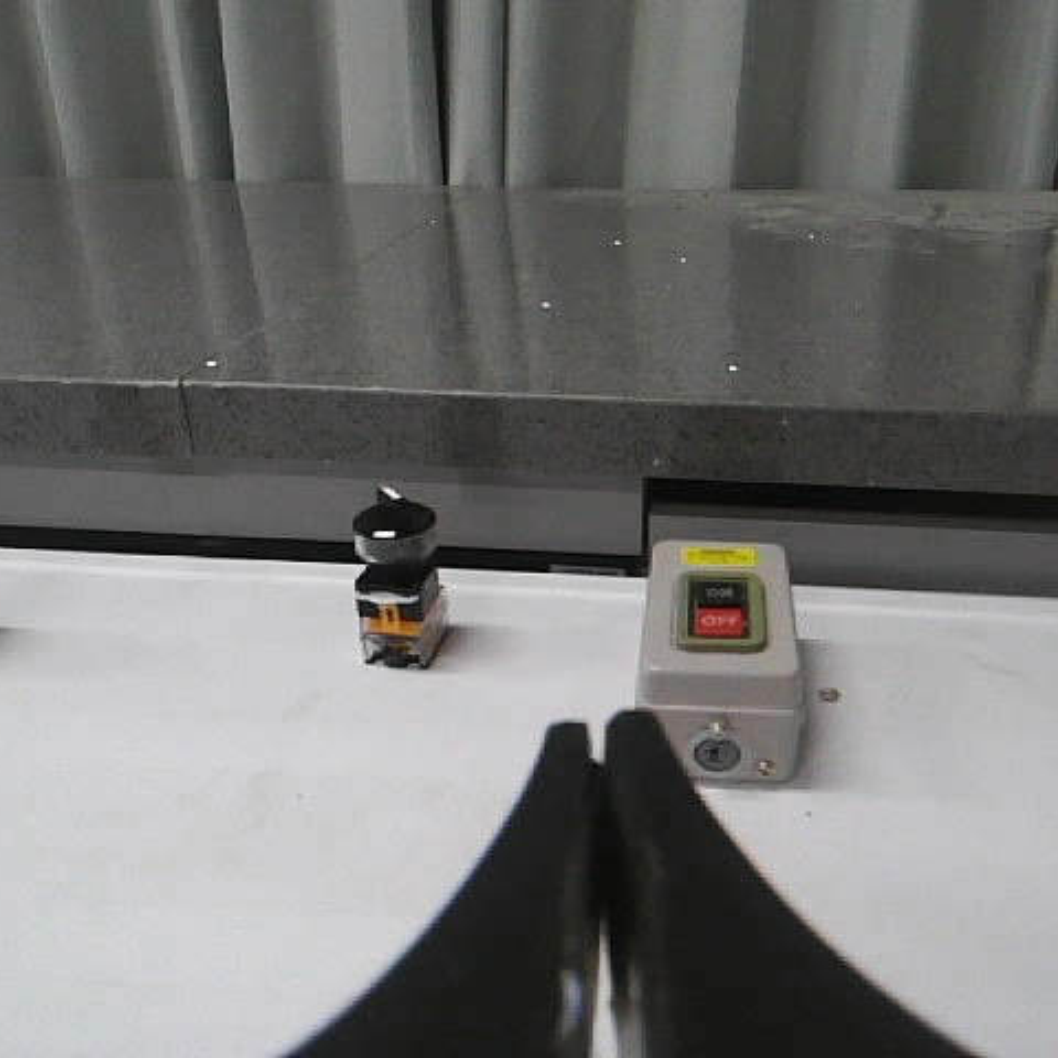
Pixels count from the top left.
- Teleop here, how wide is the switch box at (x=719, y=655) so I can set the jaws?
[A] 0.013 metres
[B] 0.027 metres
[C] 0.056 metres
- [C]
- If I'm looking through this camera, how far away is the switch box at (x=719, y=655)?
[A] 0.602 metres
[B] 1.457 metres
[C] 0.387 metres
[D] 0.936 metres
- [C]
